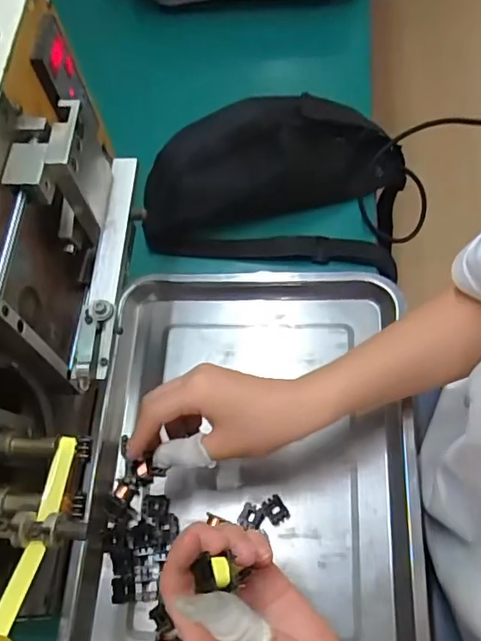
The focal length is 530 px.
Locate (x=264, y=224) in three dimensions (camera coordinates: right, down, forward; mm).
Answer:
(31, -98, 595)

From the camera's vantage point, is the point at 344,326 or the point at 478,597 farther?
the point at 344,326

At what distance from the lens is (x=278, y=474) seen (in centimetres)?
48.5

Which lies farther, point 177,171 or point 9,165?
point 177,171

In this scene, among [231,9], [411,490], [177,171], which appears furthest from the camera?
[231,9]

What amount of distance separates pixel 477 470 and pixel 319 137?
15.31 inches

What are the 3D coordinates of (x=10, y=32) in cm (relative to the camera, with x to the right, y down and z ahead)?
(-15.1, -18.8, 39.3)

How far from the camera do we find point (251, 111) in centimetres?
57.1

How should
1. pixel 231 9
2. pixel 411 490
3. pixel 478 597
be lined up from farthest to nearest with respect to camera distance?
1. pixel 231 9
2. pixel 411 490
3. pixel 478 597

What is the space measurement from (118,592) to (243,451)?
0.171 metres

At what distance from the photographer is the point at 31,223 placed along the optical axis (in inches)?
15.74

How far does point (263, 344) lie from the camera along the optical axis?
52.6cm

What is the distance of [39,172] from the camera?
1.188 feet

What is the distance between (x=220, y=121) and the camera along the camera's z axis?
579mm

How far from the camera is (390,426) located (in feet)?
1.560

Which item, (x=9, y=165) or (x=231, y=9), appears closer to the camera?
(x=9, y=165)

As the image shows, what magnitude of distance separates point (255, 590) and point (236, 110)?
467mm

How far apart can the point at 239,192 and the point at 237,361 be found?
0.609ft

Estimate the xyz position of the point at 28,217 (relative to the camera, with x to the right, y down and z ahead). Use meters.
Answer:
(-0.147, -0.068, 0.395)

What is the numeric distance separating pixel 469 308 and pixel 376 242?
189 mm

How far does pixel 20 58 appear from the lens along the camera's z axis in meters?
0.399

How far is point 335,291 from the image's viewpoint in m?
0.537

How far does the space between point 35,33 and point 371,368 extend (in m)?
0.341
